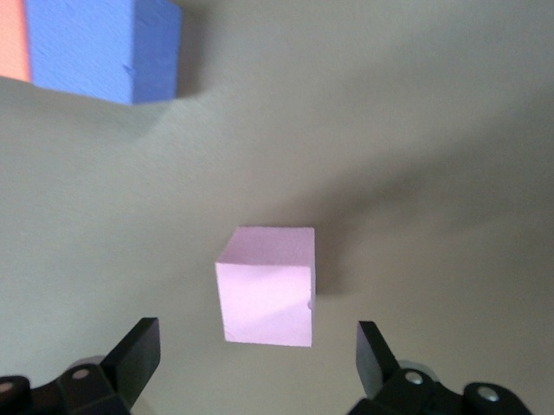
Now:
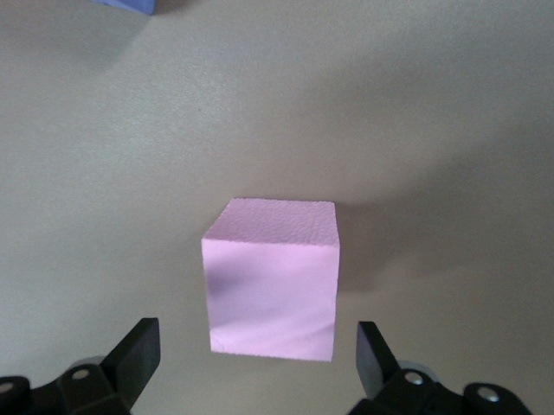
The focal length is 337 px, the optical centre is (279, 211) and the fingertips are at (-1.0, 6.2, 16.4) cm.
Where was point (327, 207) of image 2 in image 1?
[308, 233]
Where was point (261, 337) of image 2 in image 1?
[261, 331]
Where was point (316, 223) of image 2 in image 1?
[298, 247]
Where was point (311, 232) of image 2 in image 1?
[293, 255]
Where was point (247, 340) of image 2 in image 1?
[251, 333]
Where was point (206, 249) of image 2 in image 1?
[219, 270]
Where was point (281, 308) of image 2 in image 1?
[274, 310]
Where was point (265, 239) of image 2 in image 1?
[260, 262]
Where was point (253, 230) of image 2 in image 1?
[252, 254]
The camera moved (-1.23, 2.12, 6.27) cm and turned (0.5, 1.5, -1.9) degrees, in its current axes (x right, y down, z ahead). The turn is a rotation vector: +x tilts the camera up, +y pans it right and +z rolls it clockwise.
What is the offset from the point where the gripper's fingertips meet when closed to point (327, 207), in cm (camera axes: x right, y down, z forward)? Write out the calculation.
In image 1: (308, 233)
Lens distortion: small
Corrected for the turn = (308, 233) rotated by (-0.5, -1.5, 1.9) degrees = (298, 237)
Shift in y = 237 − 207 = 30 px
Pixels from centre = 237 − 211 = 26 px
Depth = (focal length × move down − pixels from centre × move ahead) ÷ shift = (337 × 2.12 − 26 × 6.27) ÷ 30 = (714.44 − 163.02) ÷ 30 = 551.42 ÷ 30 = 18.4 cm
Right of the camera = (x − centre x) × depth ÷ focal length = (327 − 279) × 18.4 ÷ 337 = 2.6 cm
Down from the camera = (y − centre y) × depth ÷ focal length = (207 − 211) × 18.4 ÷ 337 = -0.2 cm
From the fingertips = (right, down, depth) − fingertips = (2.6, -0.2, 18.4) − (-1.0, 6.2, 16.4) = (3.6, -6.4, 2.0) cm
Would closing now pinch that exact spot? no
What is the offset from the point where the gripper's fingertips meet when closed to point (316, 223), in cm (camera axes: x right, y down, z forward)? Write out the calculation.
In image 1: (298, 247)
Lens distortion: small
Corrected for the turn = (298, 247) rotated by (-0.5, -1.5, 1.9) degrees = (288, 250)
Shift in x = 288 − 316 = -28 px
Pixels from centre = 288 − 279 = 9 px
Depth = (focal length × move right − pixels from centre × move ahead) ÷ shift = (337 × (-1.23) − 9 × 6.27) ÷ (-28) = (-414.51 − 56.43) ÷ (-28) = -470.94 ÷ (-28) = 16.8 cm
Right of the camera = (x − centre x) × depth ÷ focal length = (316 − 279) × 16.8 ÷ 337 = 1.8 cm
Down from the camera = (y − centre y) × depth ÷ focal length = (223 − 211) × 16.8 ÷ 337 = 0.6 cm
From the fingertips = (right, down, depth) − fingertips = (1.8, 0.6, 16.8) − (-1.0, 6.2, 16.4) = (2.8, -5.6, 0.4) cm
Would closing now pinch that exact spot? no
